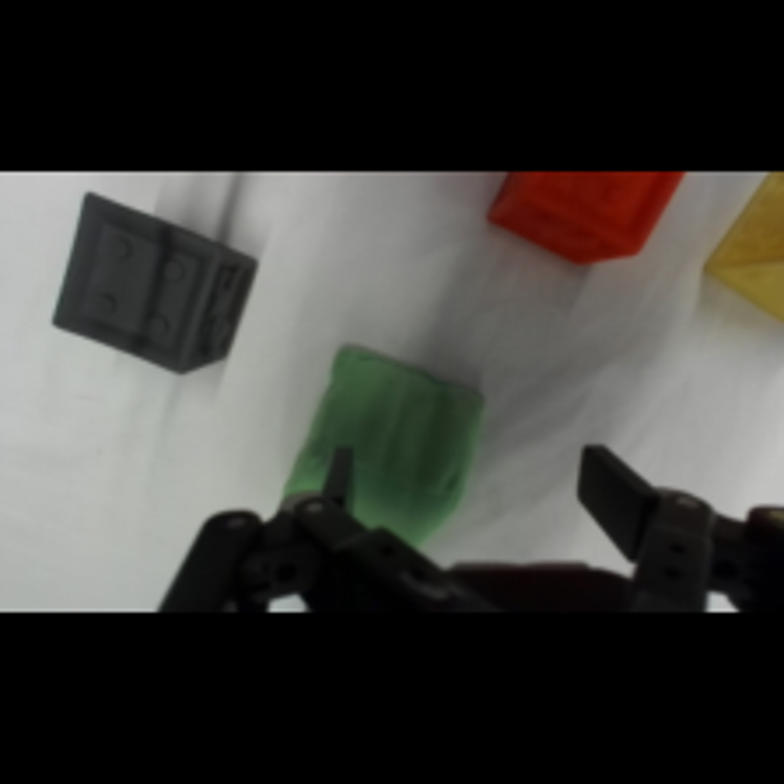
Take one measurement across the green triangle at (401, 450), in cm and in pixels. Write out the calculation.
Actual size ≈ 7.5 cm
Edge pixels: (316, 417), (463, 474)
Size in the image = √((463 − 316)² + (474 − 417)²) = 158 px
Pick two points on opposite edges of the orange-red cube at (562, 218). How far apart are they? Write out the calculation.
Actual size ≈ 7.2 cm
Edge pixels: (488, 218), (656, 218)
Size in the image = 656 − 488 = 168 px
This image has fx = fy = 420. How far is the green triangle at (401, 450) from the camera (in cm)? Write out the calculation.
Distance = focal length × actual size ÷ size in the image = 420 × 7.5 ÷ 158 = 19.9 cm
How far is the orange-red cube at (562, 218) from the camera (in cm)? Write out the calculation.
Distance = focal length × actual size ÷ size in the image = 420 × 7.2 ÷ 168 = 18.0 cm
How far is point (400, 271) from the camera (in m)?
0.218
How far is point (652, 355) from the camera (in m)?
0.229
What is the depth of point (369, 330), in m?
0.224
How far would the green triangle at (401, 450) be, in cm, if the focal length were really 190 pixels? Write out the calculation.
Distance = focal length × actual size ÷ size in the image = 190 × 7.5 ÷ 158 = 9.0 cm
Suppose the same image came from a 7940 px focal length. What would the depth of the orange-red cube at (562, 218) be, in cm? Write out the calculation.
Distance = focal length × actual size ÷ size in the image = 7940 × 7.2 ÷ 168 = 340.3 cm
